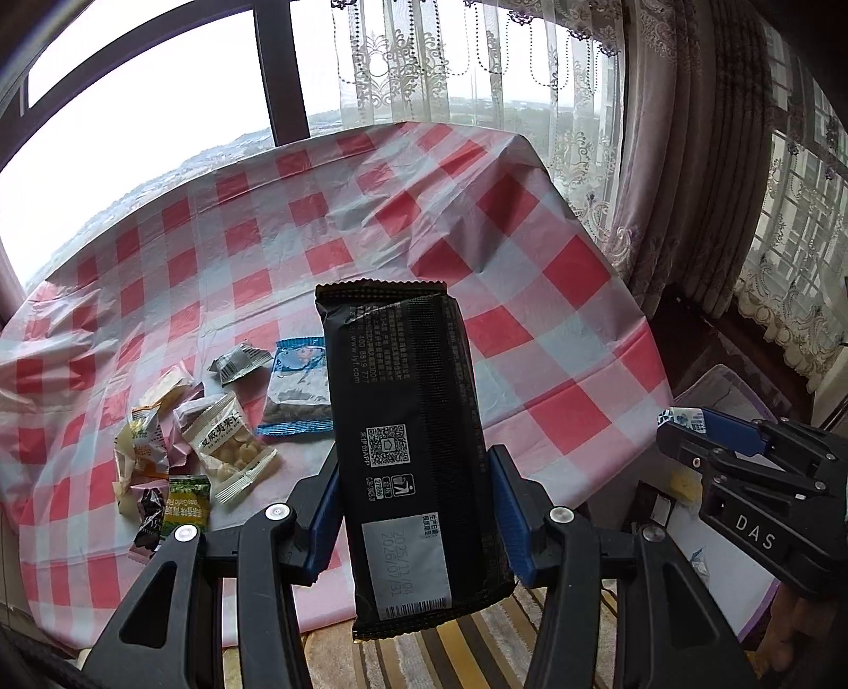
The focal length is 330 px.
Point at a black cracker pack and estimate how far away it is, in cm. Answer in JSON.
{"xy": [428, 561], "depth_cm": 9.2}
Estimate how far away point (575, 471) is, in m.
0.20
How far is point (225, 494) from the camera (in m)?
0.20
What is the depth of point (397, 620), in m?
0.08
